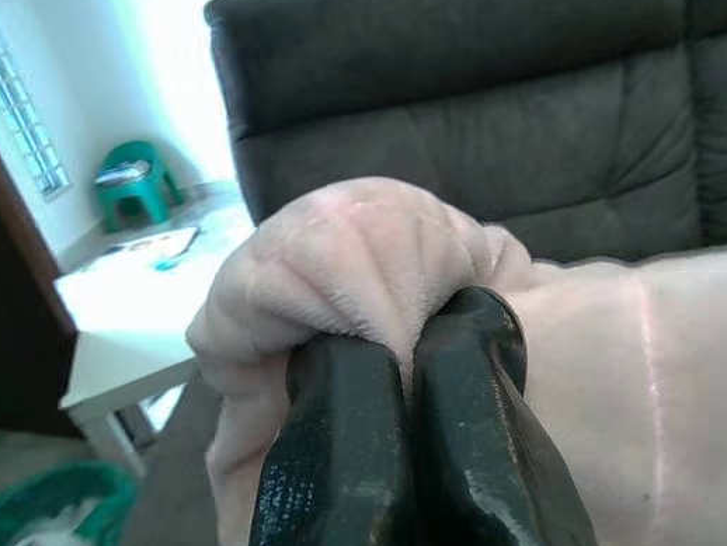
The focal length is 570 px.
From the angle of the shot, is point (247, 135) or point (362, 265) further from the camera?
point (247, 135)

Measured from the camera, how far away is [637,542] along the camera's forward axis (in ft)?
0.287

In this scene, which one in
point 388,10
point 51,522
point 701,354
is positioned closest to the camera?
point 701,354

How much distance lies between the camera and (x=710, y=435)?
3.50 inches

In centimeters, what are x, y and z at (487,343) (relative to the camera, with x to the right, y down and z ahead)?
(1.7, 1.0, 7.8)

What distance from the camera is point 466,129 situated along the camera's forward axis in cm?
84.4

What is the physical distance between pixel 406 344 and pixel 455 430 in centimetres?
2.0

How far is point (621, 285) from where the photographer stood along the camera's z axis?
11.3cm

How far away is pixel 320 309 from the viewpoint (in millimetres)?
83

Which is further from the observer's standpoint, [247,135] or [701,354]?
[247,135]

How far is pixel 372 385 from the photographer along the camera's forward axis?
0.069 metres

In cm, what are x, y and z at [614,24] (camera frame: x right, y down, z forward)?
(36.2, -35.9, 83.1)

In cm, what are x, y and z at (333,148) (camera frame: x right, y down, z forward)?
(-4.4, -18.5, 84.4)

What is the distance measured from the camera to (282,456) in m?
0.064

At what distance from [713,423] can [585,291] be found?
3.3 cm

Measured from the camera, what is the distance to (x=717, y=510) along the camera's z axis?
8.4 centimetres

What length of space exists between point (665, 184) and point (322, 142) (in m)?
0.521

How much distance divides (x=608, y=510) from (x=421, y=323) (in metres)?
0.043

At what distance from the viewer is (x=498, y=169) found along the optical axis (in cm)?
84.0

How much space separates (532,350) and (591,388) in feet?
0.038

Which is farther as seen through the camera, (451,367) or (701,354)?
(701,354)

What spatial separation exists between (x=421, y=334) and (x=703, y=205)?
0.950m

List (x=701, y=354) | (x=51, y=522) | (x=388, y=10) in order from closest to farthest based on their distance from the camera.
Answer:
(x=701, y=354) → (x=388, y=10) → (x=51, y=522)
